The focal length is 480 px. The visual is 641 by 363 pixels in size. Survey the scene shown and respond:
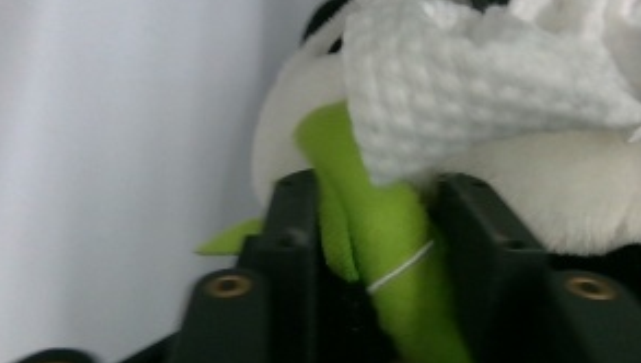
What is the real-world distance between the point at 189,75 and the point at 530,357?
0.18 meters

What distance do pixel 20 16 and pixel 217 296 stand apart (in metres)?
0.21

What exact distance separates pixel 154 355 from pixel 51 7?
0.21 metres

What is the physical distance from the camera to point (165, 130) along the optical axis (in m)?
0.21

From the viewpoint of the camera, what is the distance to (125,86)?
0.21m

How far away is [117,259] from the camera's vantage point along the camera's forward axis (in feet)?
0.63

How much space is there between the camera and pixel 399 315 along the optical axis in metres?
0.08

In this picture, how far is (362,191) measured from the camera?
0.09 meters

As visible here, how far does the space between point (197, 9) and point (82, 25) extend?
51 millimetres

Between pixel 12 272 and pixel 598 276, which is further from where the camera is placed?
pixel 12 272

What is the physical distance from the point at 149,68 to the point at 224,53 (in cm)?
3.3

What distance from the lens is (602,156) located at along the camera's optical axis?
0.322 ft

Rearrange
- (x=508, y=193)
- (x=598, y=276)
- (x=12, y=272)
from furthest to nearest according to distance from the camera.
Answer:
1. (x=12, y=272)
2. (x=508, y=193)
3. (x=598, y=276)

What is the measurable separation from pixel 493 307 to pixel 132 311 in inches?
6.10

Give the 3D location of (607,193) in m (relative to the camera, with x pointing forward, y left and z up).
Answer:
(0.092, -0.057, -0.002)

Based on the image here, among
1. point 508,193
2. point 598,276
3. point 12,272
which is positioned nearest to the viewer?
point 598,276

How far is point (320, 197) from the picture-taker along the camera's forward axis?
9.4cm

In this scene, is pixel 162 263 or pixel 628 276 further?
pixel 162 263

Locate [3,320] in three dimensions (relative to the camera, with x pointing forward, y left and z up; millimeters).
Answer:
(183, 120, -53)

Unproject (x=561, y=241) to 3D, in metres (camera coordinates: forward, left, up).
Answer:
(0.085, -0.044, -0.011)

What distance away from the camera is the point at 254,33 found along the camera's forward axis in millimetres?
221

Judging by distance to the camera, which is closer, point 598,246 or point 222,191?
point 598,246

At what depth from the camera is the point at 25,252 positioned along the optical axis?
190mm
